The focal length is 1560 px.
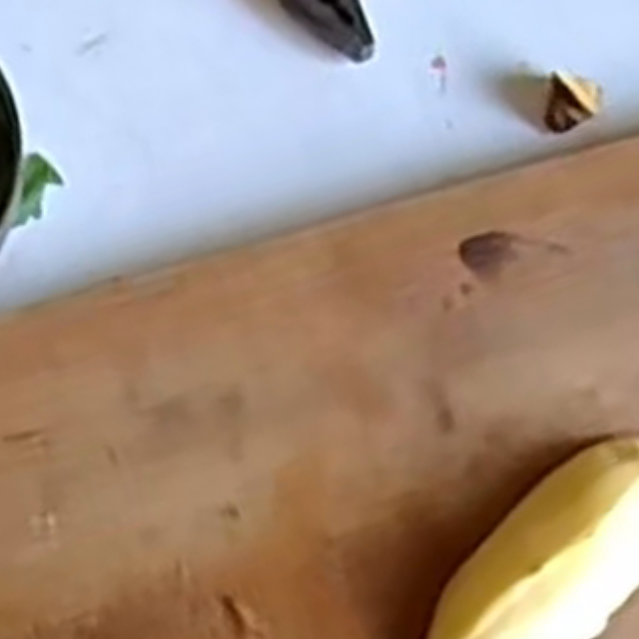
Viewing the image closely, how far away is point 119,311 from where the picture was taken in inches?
22.49

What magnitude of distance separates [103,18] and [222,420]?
0.184m

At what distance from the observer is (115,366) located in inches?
22.19

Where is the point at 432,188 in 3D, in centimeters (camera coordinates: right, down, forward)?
(4.4, -5.1, 61.4)

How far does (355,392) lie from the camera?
57.3 cm

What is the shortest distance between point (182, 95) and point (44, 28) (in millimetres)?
65

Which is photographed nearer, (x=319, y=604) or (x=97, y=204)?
(x=319, y=604)

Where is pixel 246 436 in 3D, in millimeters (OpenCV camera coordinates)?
(-26, 42, 563)

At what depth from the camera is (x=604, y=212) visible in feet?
1.975

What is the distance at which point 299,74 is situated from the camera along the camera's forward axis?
633mm

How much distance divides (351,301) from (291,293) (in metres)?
0.022

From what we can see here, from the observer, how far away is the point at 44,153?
0.612m

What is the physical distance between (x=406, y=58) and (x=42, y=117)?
0.151 meters

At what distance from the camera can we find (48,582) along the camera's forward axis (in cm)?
53.6

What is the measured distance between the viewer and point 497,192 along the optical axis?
0.602m

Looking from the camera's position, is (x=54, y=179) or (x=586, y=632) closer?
(x=586, y=632)

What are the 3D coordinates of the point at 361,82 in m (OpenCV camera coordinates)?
(0.017, -0.097, 0.634)

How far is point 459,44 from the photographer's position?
0.648 meters

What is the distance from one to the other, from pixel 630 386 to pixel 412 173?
119mm
